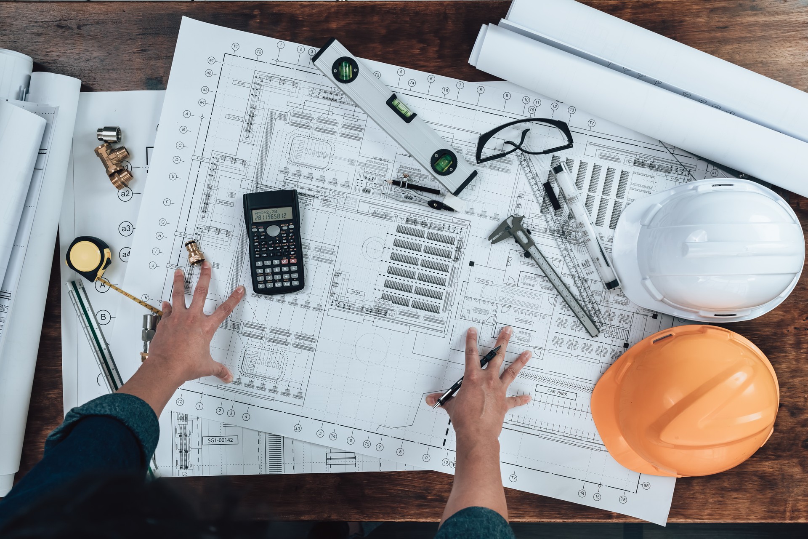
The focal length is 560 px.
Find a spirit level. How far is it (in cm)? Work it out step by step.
Location: (397, 120)
Edge pixels: (322, 48), (464, 187)
Size in the image = sqrt((464 - 322)^2 + (187 - 48)^2) = 199 px
True size: about 30.8 cm
Depth = focal length * true size / size in the image = 560 * 30.8 / 199 = 86.7 cm
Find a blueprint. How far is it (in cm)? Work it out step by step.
Location: (387, 265)
Edge pixels: (157, 140), (674, 483)
Size in the image = sqrt((674 - 157)^2 + (483 - 140)^2) = 620 px
True size: about 97.8 cm
Depth = focal length * true size / size in the image = 560 * 97.8 / 620 = 88.3 cm
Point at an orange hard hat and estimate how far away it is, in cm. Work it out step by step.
Location: (687, 401)
Edge pixels: (595, 421), (776, 384)
Size in the image = sqrt((776 - 595)^2 + (421 - 384)^2) = 185 px
True size: about 25.5 cm
Depth = focal length * true size / size in the image = 560 * 25.5 / 185 = 77.2 cm
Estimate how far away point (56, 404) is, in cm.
88.8
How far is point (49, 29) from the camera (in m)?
0.88
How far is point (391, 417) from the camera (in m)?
0.88
